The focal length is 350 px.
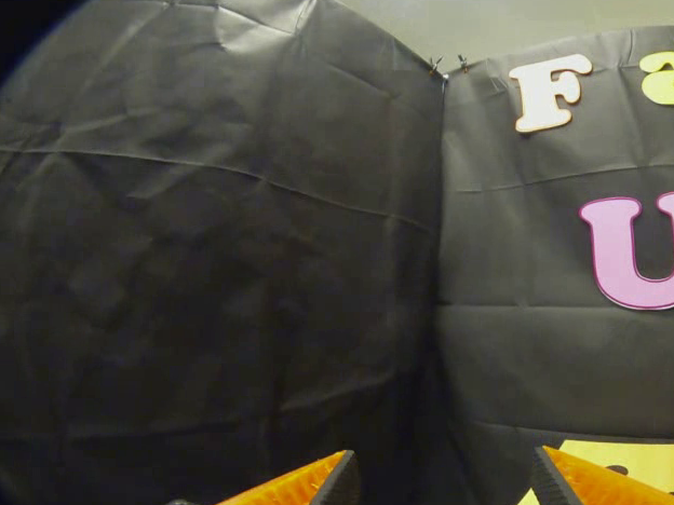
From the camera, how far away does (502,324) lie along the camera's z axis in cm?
76.8

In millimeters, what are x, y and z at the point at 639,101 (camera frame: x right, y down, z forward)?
(704, -487, 536)

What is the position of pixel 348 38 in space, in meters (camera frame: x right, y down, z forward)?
(-0.027, -0.602, 0.701)

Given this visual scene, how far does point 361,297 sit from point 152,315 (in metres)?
0.41

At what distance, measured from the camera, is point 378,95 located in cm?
78.0

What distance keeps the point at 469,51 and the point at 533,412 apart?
4.728ft

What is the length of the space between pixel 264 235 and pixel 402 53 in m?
0.82

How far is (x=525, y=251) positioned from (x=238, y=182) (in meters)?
0.69

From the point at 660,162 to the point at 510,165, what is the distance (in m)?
0.42

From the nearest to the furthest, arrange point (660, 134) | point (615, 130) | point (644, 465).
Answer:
point (644, 465) < point (660, 134) < point (615, 130)

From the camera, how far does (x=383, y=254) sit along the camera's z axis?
28.92 inches

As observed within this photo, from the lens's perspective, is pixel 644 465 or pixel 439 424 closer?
pixel 644 465

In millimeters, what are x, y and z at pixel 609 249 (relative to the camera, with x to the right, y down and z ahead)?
(599, -24, 588)

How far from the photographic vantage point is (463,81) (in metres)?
1.04

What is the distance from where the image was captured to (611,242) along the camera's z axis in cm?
58.6

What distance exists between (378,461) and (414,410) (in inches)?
7.56

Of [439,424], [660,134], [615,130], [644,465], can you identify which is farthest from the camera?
[439,424]

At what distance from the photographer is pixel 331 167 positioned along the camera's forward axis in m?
0.63

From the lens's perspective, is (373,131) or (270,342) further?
(373,131)

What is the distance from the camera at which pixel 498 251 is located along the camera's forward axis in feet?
2.72

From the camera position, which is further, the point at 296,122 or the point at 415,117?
the point at 415,117

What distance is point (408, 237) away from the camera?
818mm

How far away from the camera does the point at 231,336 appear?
0.44 metres
